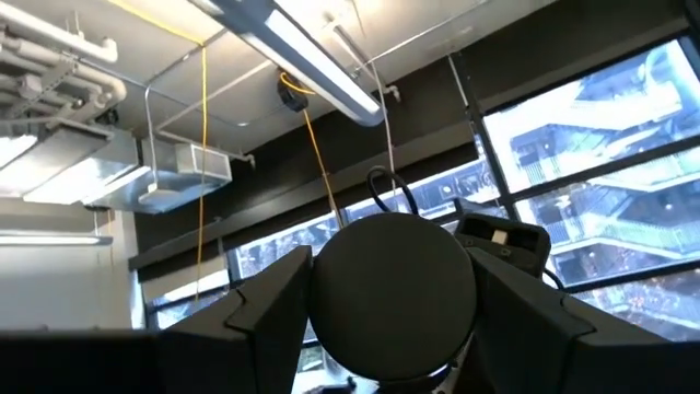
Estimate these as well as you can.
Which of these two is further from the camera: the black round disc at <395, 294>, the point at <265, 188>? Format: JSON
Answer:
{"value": "point at <265, 188>"}
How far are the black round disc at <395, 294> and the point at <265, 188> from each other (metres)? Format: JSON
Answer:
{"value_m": 3.92}
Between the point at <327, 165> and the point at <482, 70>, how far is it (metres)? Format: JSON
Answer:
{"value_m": 1.70}
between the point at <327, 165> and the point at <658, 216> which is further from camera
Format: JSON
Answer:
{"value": "point at <327, 165>"}
